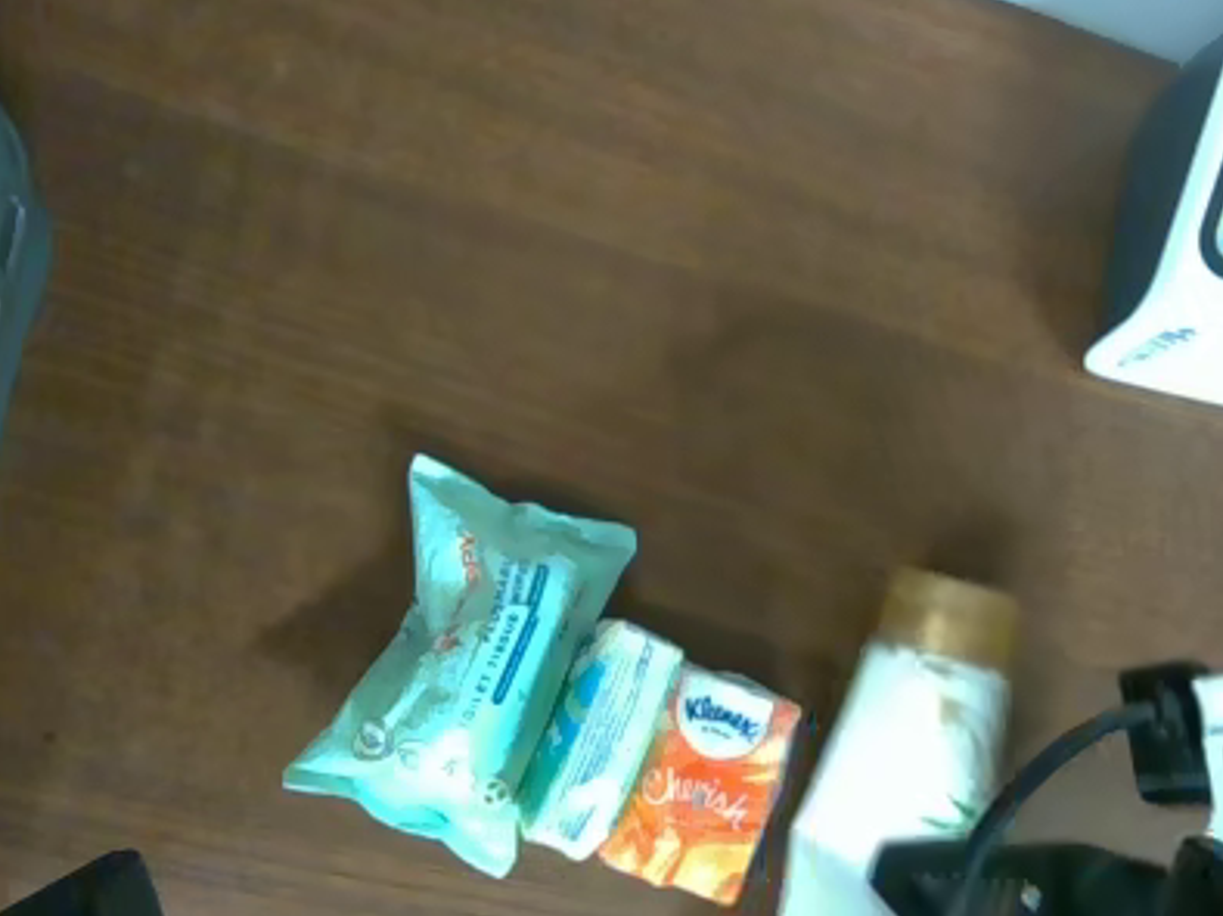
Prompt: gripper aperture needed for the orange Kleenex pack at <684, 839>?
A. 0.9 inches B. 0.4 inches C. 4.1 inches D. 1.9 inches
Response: D

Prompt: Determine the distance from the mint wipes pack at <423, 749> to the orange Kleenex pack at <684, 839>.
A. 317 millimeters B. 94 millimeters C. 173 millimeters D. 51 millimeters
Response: B

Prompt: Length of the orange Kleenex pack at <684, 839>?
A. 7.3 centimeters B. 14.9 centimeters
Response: A

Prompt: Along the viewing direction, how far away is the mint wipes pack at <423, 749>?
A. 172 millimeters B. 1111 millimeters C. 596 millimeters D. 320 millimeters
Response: D

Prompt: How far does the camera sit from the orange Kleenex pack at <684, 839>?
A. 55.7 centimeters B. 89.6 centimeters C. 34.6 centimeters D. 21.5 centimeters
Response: C

